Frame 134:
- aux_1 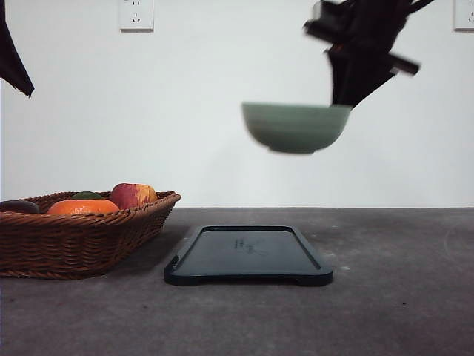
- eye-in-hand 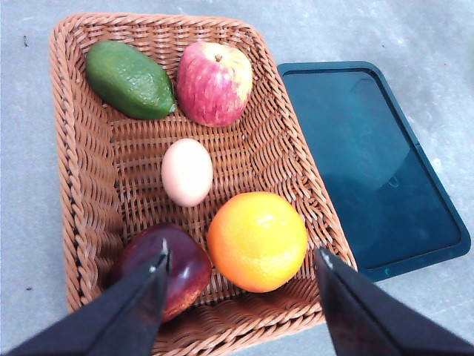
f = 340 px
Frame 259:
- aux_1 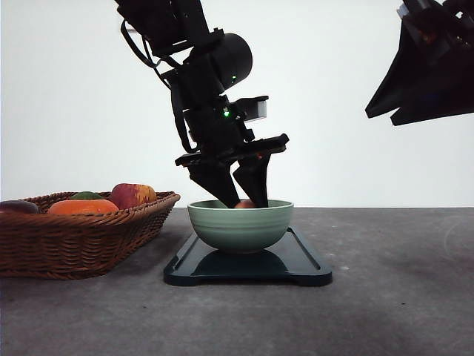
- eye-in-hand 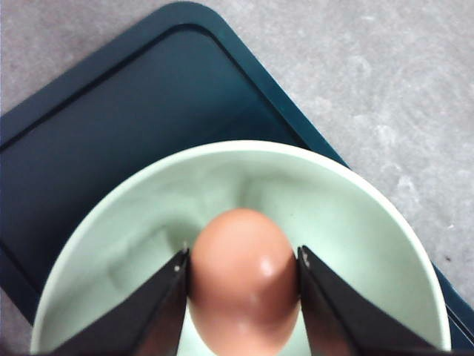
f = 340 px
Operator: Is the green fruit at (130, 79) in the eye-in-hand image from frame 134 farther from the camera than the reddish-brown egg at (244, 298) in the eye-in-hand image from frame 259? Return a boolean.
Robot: true
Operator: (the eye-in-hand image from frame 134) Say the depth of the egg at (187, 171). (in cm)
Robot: about 27.1 cm
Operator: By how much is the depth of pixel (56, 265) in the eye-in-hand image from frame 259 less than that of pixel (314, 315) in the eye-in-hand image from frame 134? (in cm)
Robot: 12.3 cm
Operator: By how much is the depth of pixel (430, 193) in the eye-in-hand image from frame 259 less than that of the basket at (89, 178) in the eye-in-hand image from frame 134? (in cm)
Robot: 6.2 cm
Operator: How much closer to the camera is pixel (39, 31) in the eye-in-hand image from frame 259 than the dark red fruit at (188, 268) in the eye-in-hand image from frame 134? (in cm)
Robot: 4.2 cm
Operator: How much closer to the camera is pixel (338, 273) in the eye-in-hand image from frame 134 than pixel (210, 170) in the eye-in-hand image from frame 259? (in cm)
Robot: 2.6 cm
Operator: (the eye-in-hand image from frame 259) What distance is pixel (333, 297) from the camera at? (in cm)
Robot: about 9.0 cm
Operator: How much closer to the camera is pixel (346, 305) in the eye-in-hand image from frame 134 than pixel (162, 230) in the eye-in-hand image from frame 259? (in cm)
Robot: 5.1 cm
